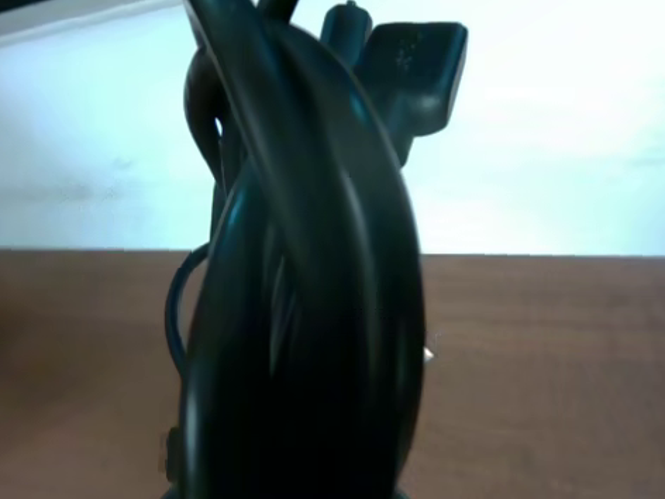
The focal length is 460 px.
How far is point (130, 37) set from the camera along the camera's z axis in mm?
514

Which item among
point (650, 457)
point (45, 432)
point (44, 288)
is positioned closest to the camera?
point (650, 457)

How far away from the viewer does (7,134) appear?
2.203 feet

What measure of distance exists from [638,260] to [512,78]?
0.277m

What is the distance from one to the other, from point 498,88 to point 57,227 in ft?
2.500

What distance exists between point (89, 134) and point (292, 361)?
689mm

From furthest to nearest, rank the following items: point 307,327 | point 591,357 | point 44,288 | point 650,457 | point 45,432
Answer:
1. point 44,288
2. point 45,432
3. point 591,357
4. point 650,457
5. point 307,327

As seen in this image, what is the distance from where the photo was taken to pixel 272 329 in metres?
0.065

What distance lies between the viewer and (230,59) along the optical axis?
0.207ft

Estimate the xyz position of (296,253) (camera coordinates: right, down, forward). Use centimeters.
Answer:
(-0.5, 0.0, 6.1)

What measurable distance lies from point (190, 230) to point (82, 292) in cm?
21.7

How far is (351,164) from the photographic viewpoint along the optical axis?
2.38 inches

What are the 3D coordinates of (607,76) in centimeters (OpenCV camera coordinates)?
(25.3, -16.0, 43.7)

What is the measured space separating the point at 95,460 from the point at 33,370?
0.704ft

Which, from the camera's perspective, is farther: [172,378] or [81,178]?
[81,178]

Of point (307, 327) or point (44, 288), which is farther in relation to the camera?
point (44, 288)

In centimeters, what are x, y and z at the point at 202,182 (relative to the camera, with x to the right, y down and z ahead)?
(-18.8, -9.6, 64.6)

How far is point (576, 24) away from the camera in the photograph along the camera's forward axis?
41.4 centimetres

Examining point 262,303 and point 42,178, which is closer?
point 262,303

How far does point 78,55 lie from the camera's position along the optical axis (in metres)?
0.547

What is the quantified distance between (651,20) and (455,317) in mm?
335

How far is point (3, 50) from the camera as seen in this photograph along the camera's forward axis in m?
0.567

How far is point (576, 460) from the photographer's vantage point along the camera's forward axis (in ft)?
1.353
